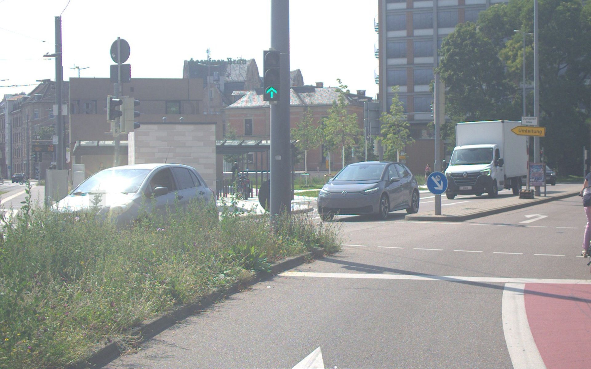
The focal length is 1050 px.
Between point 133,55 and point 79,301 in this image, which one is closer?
point 79,301

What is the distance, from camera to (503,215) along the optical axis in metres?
28.5

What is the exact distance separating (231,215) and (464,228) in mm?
10336

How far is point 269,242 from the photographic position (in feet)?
46.3

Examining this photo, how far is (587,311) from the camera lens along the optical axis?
11.0m

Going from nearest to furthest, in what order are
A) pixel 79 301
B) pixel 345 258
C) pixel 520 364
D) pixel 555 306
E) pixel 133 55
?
pixel 520 364 → pixel 79 301 → pixel 555 306 → pixel 345 258 → pixel 133 55

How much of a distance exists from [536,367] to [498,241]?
39.4ft

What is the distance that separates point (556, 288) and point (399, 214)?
15060 mm

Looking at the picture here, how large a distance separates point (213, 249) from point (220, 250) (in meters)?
0.73

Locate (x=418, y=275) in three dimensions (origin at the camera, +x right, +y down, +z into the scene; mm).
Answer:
(1667, 1255, 14113)

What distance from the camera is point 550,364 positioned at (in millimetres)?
8134

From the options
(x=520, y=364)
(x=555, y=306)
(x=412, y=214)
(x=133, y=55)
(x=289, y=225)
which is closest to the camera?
(x=520, y=364)

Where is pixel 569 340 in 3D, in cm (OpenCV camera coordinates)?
(236, 136, 903)

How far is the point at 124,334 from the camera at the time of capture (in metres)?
8.41

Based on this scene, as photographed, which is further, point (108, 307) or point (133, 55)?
point (133, 55)

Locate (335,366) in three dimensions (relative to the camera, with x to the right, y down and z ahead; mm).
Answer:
(312, 1389, 7928)

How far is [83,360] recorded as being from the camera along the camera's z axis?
7.06 metres

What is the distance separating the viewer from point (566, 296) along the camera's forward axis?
40.4 ft

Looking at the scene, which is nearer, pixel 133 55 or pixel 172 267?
pixel 172 267

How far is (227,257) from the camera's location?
12.9 metres

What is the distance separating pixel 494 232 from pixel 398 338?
13858mm

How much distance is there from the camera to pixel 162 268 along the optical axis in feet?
33.2

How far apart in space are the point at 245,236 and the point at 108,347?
6140 millimetres
